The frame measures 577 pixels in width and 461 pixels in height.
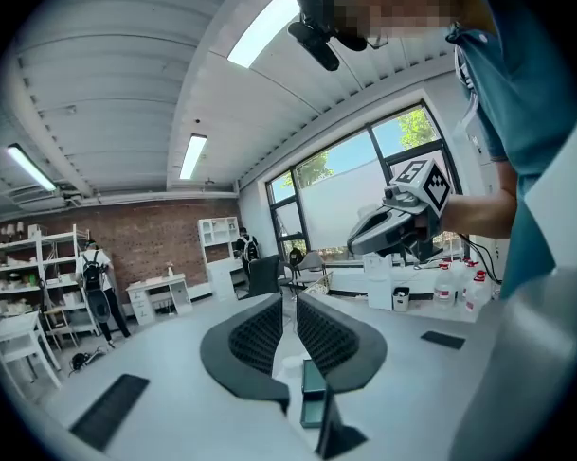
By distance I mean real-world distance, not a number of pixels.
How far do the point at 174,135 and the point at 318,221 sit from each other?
309.4 cm

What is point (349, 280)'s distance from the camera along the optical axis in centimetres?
234.7

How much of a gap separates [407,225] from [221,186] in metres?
5.007

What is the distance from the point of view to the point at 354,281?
2.275 metres

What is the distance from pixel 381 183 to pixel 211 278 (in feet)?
14.031

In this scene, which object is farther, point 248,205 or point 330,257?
point 248,205

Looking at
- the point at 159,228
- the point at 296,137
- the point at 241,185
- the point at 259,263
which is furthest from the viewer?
the point at 241,185

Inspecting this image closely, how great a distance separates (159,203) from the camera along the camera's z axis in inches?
120.32

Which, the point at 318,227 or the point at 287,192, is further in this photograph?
the point at 287,192

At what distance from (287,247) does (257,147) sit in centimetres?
266.9

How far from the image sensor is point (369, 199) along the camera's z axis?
2326 mm

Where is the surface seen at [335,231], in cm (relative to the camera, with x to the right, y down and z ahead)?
(99.1, 2.3, 290.0)

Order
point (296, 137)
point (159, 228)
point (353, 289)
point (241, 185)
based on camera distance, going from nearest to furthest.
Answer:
point (353, 289) < point (296, 137) < point (159, 228) < point (241, 185)

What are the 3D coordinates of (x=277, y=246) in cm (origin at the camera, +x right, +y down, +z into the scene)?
(-32.6, 46.3, 406.4)

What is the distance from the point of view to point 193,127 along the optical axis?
5.605ft

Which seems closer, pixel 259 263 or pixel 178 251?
pixel 259 263

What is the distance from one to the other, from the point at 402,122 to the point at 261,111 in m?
2.358

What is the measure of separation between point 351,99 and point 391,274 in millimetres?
2789

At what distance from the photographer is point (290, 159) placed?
2.965m

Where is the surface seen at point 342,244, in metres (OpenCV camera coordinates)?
(1.117, 0.300, 2.844)

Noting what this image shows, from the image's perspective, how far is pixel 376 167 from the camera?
2118mm

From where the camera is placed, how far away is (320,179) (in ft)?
9.639

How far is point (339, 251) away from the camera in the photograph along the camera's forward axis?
9.606ft
